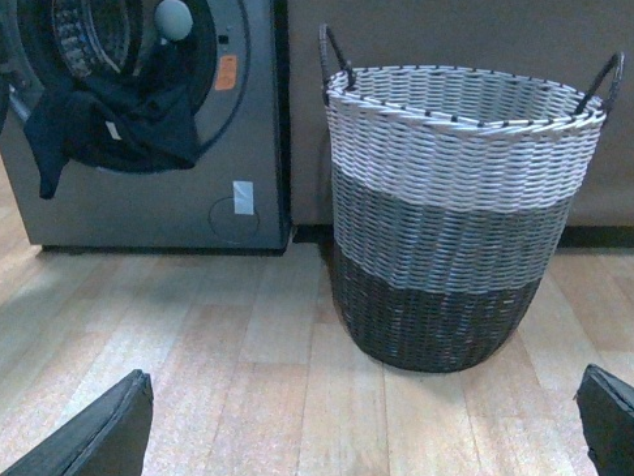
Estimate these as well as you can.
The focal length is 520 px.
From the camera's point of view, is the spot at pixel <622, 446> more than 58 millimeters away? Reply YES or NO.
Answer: YES
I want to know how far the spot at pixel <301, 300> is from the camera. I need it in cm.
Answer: About 104 centimeters
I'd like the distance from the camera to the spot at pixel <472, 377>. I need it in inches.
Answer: About 33 inches
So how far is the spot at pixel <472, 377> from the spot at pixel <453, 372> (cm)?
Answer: About 3 centimeters
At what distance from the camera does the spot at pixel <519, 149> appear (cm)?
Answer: About 65 centimeters
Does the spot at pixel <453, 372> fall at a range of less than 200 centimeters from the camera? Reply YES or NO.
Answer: YES
